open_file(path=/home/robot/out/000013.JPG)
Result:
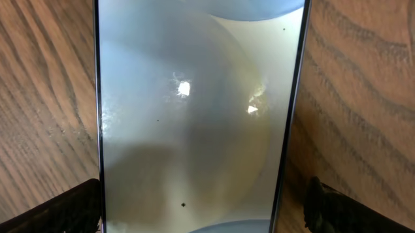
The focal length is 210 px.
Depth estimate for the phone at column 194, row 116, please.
~8.7 centimetres.
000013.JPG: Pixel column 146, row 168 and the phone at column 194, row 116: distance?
~3.2 centimetres.
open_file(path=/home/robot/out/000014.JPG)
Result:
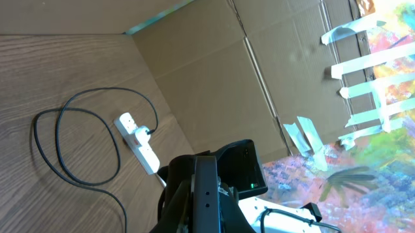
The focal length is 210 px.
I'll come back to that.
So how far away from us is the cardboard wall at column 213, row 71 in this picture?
~92.4 centimetres.
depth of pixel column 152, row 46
~91.7 centimetres.
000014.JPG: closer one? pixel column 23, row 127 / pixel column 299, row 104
Pixel column 23, row 127.
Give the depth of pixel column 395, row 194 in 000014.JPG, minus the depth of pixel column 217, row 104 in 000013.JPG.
96.0 centimetres.
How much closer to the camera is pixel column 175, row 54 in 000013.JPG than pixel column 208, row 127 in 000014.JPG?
94.0 centimetres.
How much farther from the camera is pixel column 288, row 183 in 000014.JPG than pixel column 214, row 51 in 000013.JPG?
101.2 centimetres.
